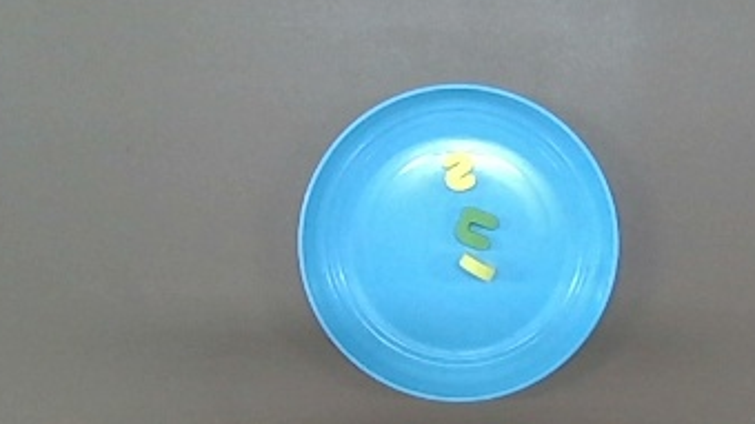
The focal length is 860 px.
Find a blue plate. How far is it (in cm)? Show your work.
Position in the image: (456, 240)
Endpoints: (346, 130), (569, 353)
Span in the image = √((569 − 346)² + (353 − 130)²) = 315 px
Actual span ≈ 19.5 cm
Depth = focal length × actual span ÷ span in the image = 860 × 19.5 ÷ 315 = 53.2 cm
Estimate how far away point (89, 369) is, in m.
0.57
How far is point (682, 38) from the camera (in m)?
0.54
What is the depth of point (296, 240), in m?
0.56
